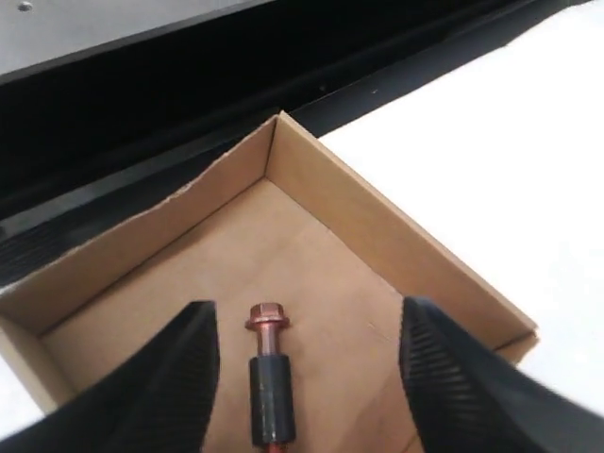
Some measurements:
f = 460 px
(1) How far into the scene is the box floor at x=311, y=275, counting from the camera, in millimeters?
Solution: 235 mm or so.
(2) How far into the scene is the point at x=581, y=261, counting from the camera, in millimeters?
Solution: 271 mm or so.
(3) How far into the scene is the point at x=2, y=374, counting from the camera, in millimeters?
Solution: 191 mm or so.
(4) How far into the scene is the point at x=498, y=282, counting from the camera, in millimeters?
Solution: 255 mm or so.
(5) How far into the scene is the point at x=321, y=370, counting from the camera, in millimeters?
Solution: 214 mm or so.
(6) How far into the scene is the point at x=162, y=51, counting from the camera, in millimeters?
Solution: 242 mm or so.
